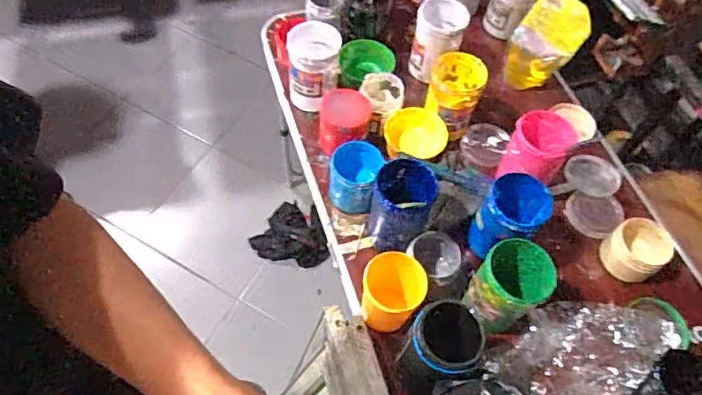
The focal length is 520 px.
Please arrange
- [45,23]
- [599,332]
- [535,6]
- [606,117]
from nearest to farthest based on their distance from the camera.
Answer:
[599,332], [535,6], [606,117], [45,23]

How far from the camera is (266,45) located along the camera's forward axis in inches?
43.33

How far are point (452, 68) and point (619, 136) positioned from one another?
95.3cm

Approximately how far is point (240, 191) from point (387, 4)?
2.887 feet

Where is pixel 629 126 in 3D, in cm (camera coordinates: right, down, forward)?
(85.4, -21.9, 158.4)

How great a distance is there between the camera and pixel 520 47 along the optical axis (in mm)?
1035

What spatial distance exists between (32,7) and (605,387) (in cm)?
220.8

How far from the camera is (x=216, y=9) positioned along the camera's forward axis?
6.701 ft

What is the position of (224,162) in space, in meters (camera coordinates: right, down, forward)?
(-0.427, -0.121, 1.751)

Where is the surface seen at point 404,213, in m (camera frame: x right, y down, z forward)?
(0.079, 0.023, 0.775)

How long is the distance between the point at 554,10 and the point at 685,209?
3.188 ft

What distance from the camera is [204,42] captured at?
2033mm

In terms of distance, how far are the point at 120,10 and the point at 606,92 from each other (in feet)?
5.816

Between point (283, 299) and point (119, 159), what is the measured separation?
28.59 inches

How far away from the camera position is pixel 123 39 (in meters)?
2.033

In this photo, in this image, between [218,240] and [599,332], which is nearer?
[599,332]

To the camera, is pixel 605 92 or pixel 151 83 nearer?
pixel 605 92

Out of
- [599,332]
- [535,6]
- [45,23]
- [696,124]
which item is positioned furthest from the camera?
[45,23]

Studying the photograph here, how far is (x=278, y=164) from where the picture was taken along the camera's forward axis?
177.2 cm

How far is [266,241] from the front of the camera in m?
1.564

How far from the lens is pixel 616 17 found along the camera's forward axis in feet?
3.441

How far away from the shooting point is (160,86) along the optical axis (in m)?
2.056

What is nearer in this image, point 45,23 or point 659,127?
point 659,127
